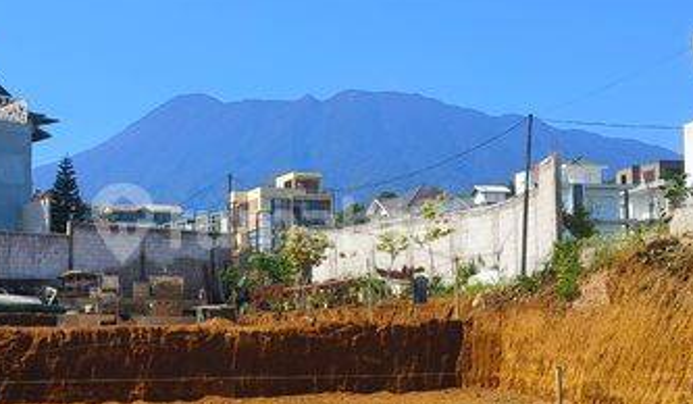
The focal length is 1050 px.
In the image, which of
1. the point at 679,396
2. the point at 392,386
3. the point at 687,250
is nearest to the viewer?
the point at 679,396

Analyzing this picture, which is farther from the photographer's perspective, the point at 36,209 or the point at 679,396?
the point at 36,209

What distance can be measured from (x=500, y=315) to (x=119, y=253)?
1421cm

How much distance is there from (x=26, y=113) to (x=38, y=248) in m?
5.22

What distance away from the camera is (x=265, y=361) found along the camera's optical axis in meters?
19.1

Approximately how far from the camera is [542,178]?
28248 millimetres

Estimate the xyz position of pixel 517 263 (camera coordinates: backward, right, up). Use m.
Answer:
(-29.38, 4.69, -1.70)

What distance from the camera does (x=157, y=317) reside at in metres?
27.6

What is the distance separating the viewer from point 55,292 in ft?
91.1

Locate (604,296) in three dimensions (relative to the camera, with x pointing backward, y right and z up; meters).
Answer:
(-17.42, 4.19, -1.55)

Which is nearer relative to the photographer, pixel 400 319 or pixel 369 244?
pixel 400 319

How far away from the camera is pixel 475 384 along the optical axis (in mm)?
19957

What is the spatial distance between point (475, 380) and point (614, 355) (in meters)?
7.05

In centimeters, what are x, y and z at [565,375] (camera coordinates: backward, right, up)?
(-1620, 331, -265)

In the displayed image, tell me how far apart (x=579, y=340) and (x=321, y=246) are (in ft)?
65.6

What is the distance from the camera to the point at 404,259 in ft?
114

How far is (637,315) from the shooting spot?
13.2 metres

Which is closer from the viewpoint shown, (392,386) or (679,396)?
(679,396)

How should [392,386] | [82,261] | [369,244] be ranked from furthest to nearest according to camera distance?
[369,244] → [82,261] → [392,386]

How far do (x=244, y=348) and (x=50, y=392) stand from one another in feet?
11.5

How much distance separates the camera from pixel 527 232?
91.4ft

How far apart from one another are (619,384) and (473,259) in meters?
18.5

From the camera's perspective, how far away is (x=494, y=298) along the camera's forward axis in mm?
23141
